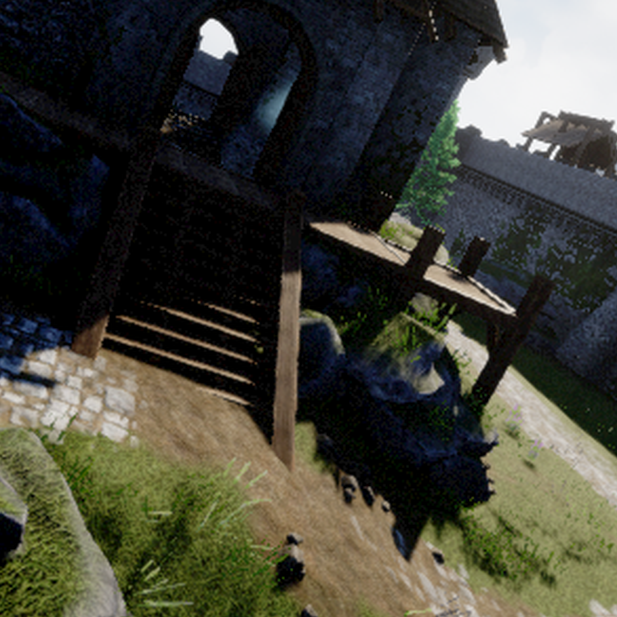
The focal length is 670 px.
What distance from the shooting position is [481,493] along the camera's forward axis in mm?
15506

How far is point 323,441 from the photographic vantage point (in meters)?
10.8

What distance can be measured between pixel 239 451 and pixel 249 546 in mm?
1395

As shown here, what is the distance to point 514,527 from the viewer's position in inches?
598

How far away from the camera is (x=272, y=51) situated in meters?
24.6

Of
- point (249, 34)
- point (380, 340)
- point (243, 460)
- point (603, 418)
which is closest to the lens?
point (243, 460)

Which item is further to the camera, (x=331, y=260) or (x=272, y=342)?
(x=331, y=260)

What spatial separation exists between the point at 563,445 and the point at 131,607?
62.5 ft

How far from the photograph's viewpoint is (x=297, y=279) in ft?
38.9

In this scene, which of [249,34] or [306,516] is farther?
[249,34]

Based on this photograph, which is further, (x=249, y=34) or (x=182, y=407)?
(x=249, y=34)

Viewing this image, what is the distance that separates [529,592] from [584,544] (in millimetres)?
3853

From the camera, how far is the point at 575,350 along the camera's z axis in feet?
120

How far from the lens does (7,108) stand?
1030 centimetres

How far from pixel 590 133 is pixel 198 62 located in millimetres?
28371

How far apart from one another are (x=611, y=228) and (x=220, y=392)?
1363 inches

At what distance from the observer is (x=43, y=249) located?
9959mm

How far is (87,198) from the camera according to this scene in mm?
10701

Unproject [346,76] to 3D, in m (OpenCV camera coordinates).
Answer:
(0.83, -5.26, 14.79)

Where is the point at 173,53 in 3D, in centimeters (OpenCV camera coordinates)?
(-283, -535, 1357)

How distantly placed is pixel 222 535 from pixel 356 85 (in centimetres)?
1062

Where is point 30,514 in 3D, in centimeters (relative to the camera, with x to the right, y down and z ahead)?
(-230, 167, 565)

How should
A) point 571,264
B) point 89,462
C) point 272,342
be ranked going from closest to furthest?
point 89,462
point 272,342
point 571,264
